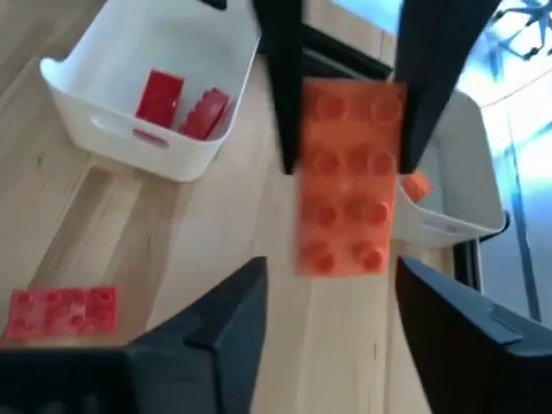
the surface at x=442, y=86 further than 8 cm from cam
Yes.
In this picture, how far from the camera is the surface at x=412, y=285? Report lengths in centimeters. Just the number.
8.9
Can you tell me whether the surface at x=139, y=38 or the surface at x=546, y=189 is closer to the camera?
surface at x=139, y=38
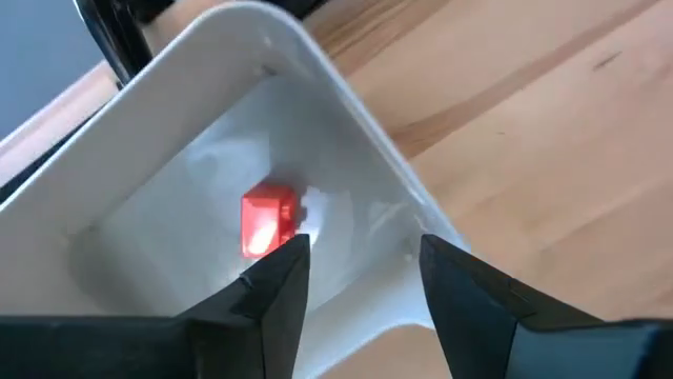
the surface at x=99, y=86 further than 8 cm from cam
Yes.
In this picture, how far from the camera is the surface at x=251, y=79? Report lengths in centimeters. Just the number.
17.9
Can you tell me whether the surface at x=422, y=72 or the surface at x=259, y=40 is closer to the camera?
surface at x=259, y=40
